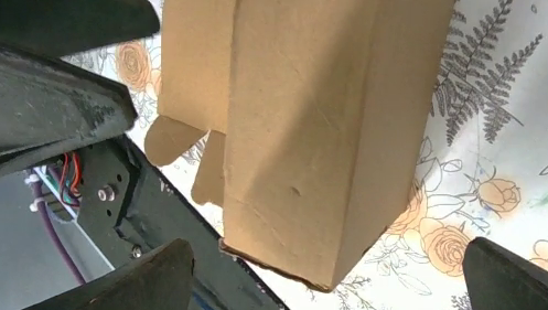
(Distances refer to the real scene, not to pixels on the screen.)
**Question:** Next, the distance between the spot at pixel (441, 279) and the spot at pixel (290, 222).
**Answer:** 0.113m

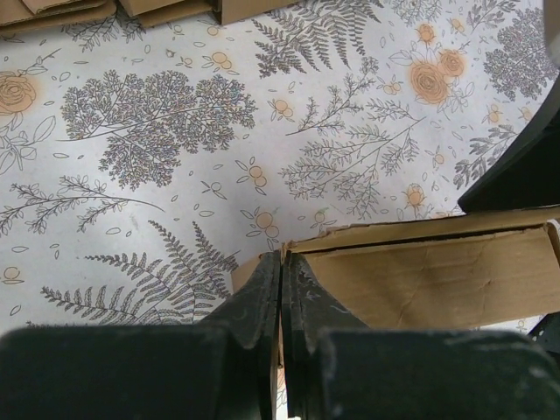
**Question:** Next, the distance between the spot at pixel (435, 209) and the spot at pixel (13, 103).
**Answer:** 0.319m

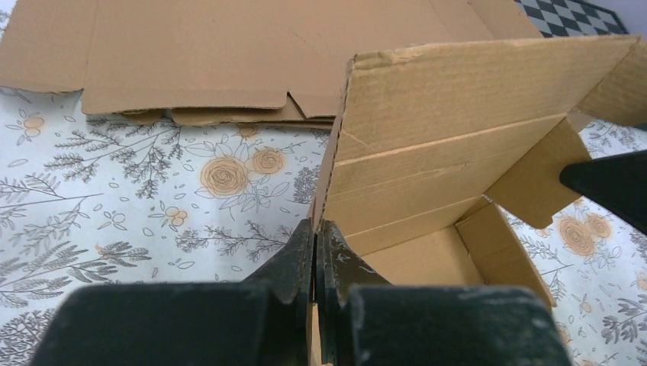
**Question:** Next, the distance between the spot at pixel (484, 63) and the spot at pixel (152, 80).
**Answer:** 0.290m

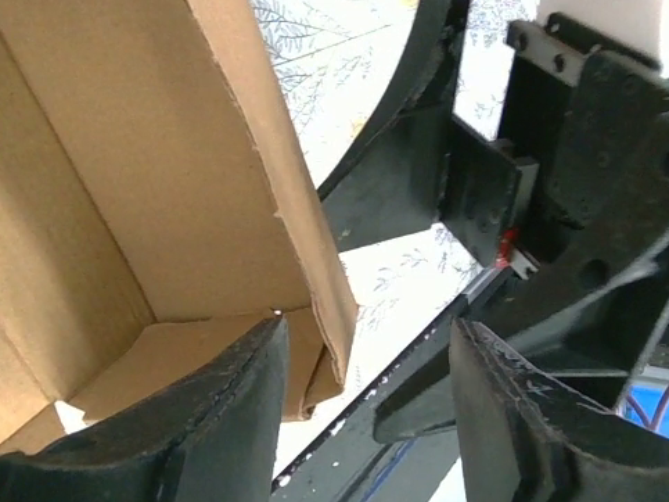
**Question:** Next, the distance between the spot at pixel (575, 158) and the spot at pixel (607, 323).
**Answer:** 0.052m

